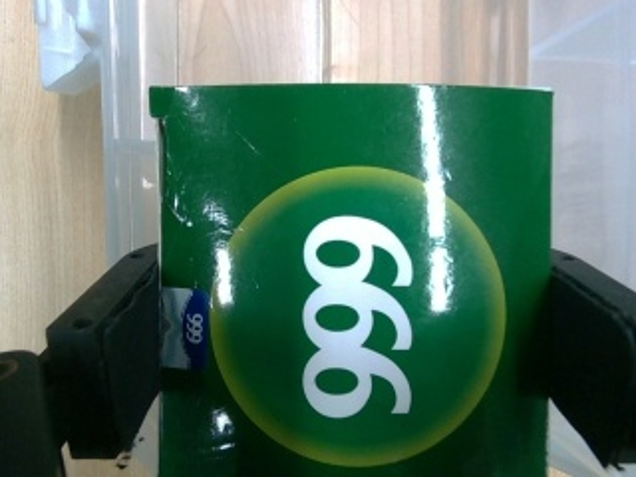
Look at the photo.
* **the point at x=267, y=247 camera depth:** 3 inches
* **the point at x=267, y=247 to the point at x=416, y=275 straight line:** 1 inch
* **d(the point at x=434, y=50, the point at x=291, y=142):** 8 inches
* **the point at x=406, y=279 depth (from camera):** 3 inches
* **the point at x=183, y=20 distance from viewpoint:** 8 inches
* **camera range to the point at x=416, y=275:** 3 inches
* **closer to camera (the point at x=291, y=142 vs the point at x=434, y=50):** the point at x=291, y=142
